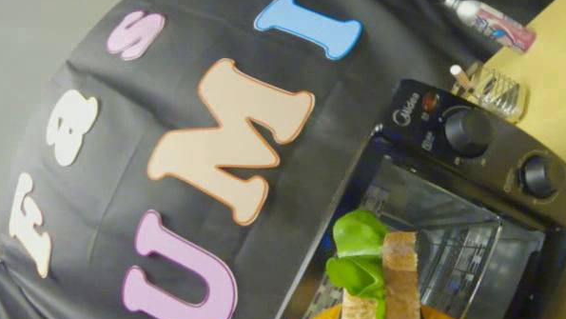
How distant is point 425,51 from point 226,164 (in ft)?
2.123

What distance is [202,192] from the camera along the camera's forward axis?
2.329 ft

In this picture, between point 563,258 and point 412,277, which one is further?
point 563,258

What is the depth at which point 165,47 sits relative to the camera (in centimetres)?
85.6

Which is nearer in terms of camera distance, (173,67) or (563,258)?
(563,258)

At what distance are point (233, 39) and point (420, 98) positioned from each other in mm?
778

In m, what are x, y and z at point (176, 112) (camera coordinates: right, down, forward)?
(-0.286, -0.139, 0.779)

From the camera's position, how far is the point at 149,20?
90.6cm

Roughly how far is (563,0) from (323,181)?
68.0 centimetres

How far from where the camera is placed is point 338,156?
71.4cm

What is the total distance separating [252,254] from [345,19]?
0.781m

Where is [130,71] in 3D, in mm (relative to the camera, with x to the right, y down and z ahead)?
(-491, -305, 843)

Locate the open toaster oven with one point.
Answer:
(477, 209)

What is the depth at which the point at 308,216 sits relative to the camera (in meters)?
0.676

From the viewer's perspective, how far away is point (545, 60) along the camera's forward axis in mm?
341

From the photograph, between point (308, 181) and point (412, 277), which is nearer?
point (412, 277)

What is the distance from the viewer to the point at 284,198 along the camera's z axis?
693 millimetres

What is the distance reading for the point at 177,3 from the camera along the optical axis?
0.919 m
